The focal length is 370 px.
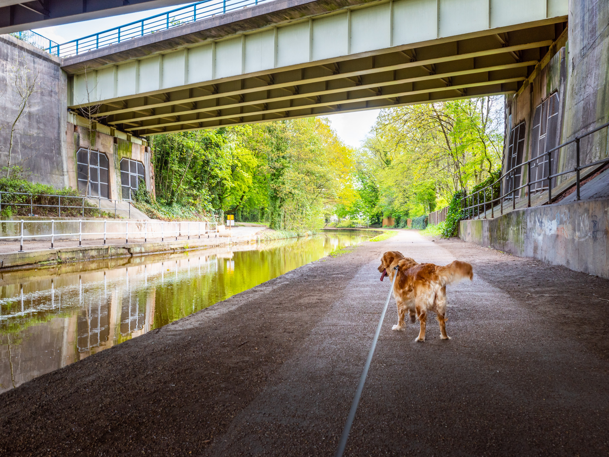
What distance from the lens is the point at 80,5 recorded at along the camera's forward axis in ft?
32.7

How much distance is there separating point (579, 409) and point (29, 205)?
19.8m

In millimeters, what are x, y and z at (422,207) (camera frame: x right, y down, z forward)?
(16484, -2933, 53196)

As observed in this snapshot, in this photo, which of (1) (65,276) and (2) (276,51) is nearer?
(1) (65,276)

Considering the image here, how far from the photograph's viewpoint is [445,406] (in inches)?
99.9

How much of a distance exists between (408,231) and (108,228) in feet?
109

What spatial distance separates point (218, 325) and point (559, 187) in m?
9.82

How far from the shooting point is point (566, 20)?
12.5m

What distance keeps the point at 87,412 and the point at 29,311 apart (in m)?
4.88

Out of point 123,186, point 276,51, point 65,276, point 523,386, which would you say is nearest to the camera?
point 523,386

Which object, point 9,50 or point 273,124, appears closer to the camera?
point 9,50

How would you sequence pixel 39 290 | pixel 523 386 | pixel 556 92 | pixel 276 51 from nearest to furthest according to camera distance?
pixel 523 386 → pixel 39 290 → pixel 556 92 → pixel 276 51

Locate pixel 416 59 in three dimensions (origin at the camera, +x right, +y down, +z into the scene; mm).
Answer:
(4653, -7080, 15783)

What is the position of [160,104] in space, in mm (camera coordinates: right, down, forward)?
(-8281, -7102, 21063)

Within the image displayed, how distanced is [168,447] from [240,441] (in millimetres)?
403

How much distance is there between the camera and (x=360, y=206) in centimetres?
7135

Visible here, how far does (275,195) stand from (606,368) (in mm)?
32162

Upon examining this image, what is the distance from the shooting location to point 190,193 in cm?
3210

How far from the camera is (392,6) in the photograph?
1466cm

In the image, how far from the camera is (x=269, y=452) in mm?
2041

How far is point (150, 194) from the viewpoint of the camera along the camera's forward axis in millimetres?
29055

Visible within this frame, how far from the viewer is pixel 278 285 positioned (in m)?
7.76

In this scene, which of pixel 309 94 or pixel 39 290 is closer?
pixel 39 290
